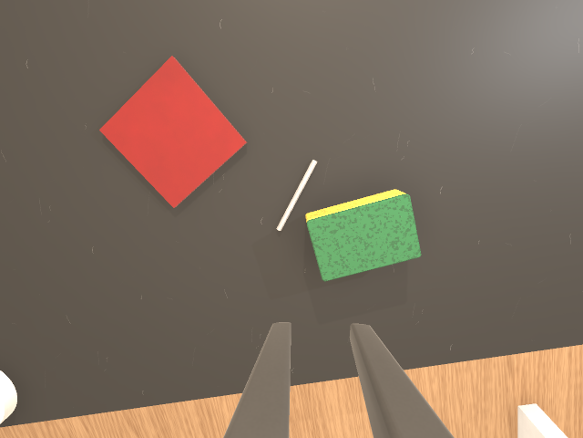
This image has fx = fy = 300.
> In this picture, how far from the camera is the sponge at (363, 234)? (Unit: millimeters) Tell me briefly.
Approximately 279mm.
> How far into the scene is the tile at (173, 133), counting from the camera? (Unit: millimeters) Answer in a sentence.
That's 287mm.
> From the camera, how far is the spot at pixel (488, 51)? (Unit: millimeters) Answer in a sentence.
Its depth is about 274mm.
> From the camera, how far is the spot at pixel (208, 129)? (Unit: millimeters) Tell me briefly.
Estimated at 286mm.
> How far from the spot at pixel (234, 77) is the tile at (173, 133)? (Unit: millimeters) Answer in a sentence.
My estimate is 79mm.
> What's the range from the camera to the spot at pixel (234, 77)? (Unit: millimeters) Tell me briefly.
Close to 281mm.
